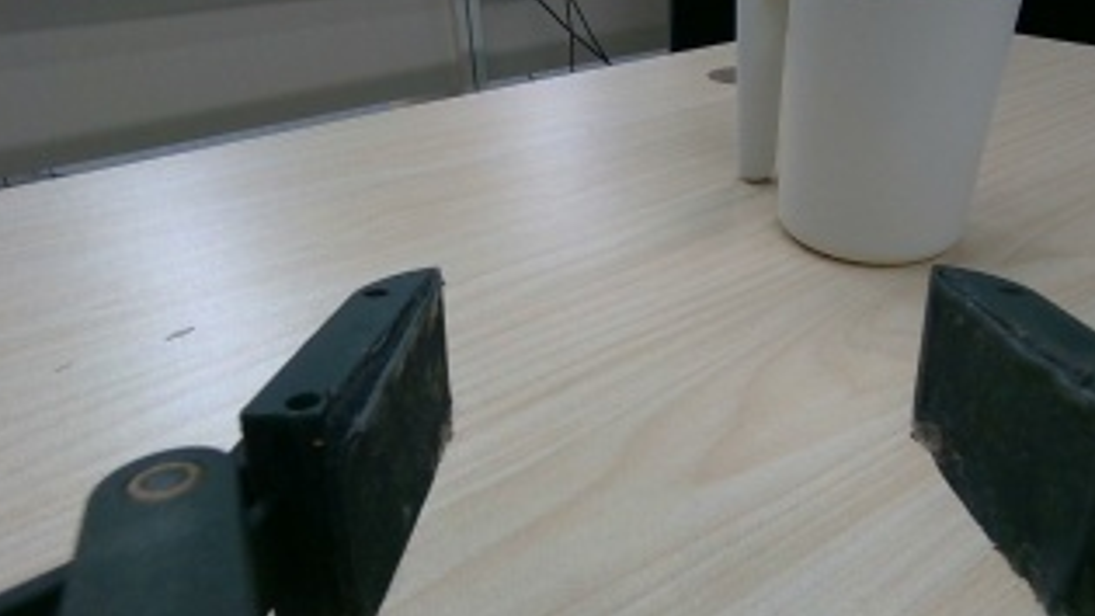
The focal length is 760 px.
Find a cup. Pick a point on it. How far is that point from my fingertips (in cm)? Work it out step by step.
Where the fingertips would meet: pixel (689, 311), depth ≈ 11.4 cm
Cup: pixel (898, 26), depth ≈ 22.9 cm
Forward = object depth - fingertip depth = 22.9 - 11.4 = 11.5 cm
Right of the fingertips ≈ 7.3 cm
Down from the fingertips ≈ -7.9 cm
Total distance = √(forward² + right² + down²) = √(11.5² + 7.3² + (-7.9)²) = 15.7 cm
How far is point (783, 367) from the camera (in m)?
0.223
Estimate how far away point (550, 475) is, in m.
0.187
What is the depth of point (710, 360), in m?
0.227
